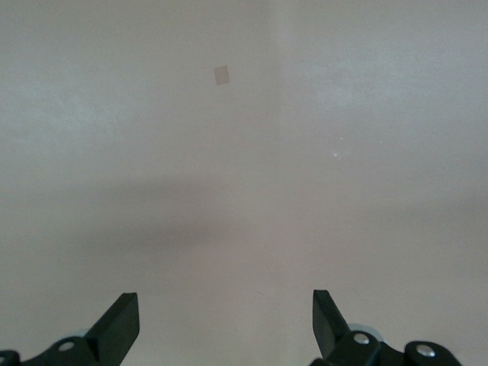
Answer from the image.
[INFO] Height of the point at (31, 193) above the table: 0.0 cm.
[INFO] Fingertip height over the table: 38.7 cm.
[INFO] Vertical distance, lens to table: 53.4 cm.
